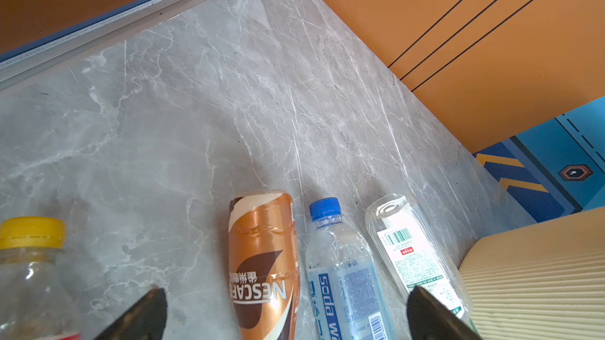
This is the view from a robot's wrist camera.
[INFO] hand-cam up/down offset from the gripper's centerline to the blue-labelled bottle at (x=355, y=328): down by 120 mm
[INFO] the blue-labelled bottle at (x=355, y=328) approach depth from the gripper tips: 63 mm
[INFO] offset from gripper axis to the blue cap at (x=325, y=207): right by 41 mm; down by 68 mm
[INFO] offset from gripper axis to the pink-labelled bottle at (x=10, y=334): left by 130 mm; down by 35 mm
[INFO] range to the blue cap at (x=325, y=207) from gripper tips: 166 mm
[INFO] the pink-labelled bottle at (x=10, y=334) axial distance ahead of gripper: 11 mm
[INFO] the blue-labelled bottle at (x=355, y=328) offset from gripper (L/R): right by 57 mm
